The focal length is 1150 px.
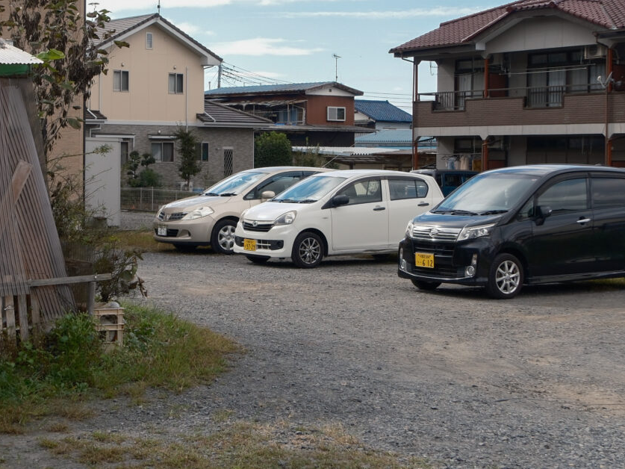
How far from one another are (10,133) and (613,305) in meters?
7.94

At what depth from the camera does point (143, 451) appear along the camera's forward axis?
6.46 metres

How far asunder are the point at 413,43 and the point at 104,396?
30077mm

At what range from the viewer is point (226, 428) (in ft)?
23.5

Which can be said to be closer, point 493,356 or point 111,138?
point 493,356

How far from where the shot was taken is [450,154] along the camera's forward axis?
3693 centimetres

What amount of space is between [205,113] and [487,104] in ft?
45.2

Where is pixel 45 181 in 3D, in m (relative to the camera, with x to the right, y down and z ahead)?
(-2.16, -0.42, 9.09)

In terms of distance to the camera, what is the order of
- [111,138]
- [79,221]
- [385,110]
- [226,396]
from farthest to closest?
1. [385,110]
2. [111,138]
3. [79,221]
4. [226,396]

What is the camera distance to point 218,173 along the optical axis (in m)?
42.5

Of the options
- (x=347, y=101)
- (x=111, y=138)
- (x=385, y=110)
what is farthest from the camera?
(x=385, y=110)

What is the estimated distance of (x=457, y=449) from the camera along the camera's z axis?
6.89m

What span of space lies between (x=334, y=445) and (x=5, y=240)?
3167 mm

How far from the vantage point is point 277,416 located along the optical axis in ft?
24.9

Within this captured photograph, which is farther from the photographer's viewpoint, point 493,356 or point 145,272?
point 145,272

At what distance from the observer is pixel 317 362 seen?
966 cm

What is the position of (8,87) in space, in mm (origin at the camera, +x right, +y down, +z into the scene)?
(-2455, -1188, 9009)

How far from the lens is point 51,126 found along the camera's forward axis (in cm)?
1288

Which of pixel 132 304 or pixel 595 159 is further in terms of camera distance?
pixel 595 159

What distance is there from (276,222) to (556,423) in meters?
9.69

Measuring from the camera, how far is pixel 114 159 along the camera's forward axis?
26.1 metres

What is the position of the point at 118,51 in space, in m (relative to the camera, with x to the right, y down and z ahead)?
(-7.00, -6.56, 40.49)

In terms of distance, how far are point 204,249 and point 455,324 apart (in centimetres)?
815
